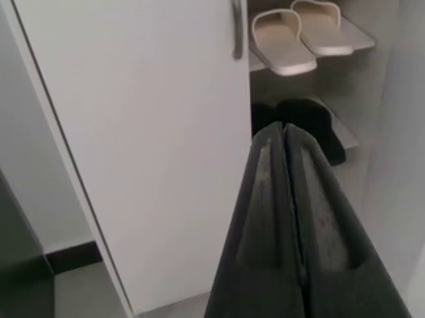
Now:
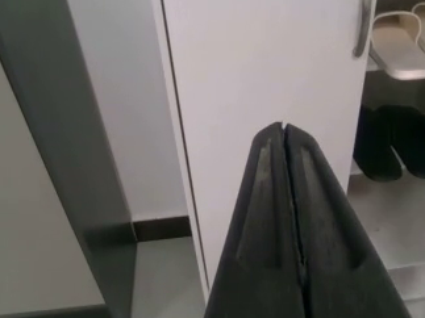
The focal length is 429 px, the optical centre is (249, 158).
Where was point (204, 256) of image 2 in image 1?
[121, 280]
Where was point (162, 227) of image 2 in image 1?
[78, 255]
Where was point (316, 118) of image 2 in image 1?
[209, 123]
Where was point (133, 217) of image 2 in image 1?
[45, 249]
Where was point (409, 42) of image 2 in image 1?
[292, 38]
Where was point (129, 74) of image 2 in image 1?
[13, 100]
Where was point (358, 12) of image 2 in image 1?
[230, 15]
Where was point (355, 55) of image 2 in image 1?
[236, 57]
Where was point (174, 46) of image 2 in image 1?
[43, 68]
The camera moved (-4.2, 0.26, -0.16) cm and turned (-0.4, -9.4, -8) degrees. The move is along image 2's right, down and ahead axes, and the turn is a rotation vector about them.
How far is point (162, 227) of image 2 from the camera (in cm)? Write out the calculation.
Match in image 1: (78, 255)
Lens distortion: small
Without the rotation = (78, 255) rotated by (0.4, 9.4, 8) degrees = (144, 228)
Parallax in x = 144 - 162 = -18 px
Pixels from centre = 144 - 249 = -105 px
Depth = (focal length * move right - pixels from centre * move ahead) / parallax = (429 * (-4.2) - (-105) * (-0.16)) / (-18) = (-1801.8 - 16.8) / (-18) = -1818.6 / (-18) = 101.0 cm
